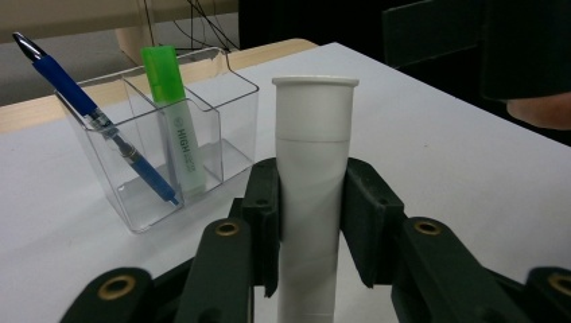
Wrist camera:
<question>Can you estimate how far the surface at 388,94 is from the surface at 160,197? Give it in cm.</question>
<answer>35.0 centimeters.</answer>
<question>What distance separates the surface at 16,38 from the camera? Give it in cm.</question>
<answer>16.5 centimeters.</answer>
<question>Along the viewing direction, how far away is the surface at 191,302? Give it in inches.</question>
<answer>1.8 inches.</answer>
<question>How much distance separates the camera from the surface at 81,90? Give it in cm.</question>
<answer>18.7 centimeters.</answer>
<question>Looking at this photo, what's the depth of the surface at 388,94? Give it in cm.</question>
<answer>43.4 centimeters.</answer>
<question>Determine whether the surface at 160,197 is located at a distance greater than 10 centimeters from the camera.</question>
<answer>Yes.</answer>
